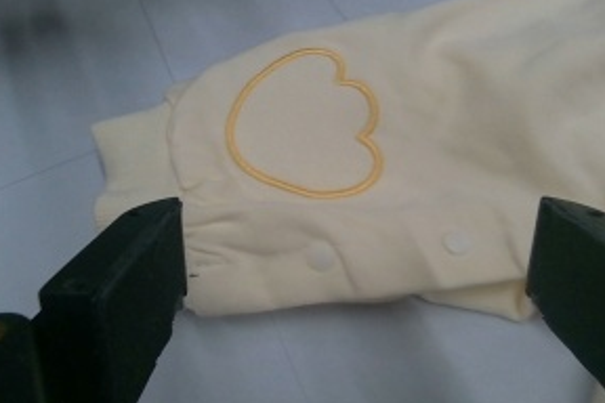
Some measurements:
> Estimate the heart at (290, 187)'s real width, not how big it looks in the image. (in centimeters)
5.6 cm
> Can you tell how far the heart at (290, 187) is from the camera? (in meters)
0.162 m
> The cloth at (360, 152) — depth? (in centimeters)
16.9 cm
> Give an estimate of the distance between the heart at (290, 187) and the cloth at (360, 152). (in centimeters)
3.0 cm
